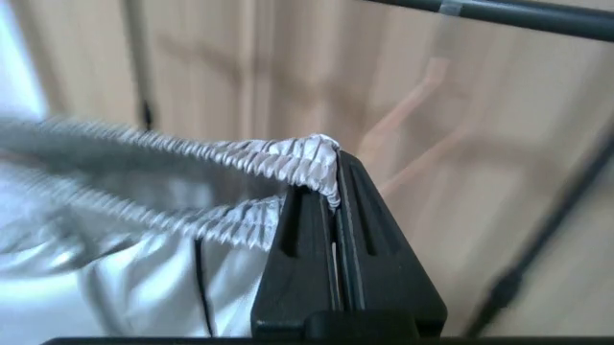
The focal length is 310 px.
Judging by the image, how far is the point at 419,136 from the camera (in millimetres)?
659

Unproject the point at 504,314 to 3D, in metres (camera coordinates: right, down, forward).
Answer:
(0.517, 0.365, 0.804)

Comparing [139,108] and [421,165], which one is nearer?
[421,165]

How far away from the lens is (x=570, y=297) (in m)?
0.71

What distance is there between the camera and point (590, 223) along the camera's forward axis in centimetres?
61.2

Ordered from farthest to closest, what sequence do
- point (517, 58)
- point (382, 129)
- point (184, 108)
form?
point (184, 108) > point (382, 129) > point (517, 58)

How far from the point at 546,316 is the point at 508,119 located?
536 mm

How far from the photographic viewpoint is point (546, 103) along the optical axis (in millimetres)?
536

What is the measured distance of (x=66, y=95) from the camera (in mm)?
1089

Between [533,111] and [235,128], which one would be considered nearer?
[533,111]

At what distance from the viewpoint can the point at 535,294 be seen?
29.12 inches

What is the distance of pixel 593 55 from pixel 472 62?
0.17 m

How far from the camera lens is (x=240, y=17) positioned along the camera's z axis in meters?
0.68

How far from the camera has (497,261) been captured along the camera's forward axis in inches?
28.88

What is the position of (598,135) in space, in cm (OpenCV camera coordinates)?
(50.8, -6.9, 53.5)

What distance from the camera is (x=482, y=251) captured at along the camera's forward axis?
0.73 metres

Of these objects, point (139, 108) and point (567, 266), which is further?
point (139, 108)

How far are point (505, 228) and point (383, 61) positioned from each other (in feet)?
1.49

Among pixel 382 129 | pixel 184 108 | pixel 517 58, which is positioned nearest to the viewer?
pixel 517 58

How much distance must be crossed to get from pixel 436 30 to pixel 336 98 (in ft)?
0.75

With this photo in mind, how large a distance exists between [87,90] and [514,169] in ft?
4.11

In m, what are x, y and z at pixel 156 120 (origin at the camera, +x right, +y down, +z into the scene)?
(-0.458, -0.169, 0.952)
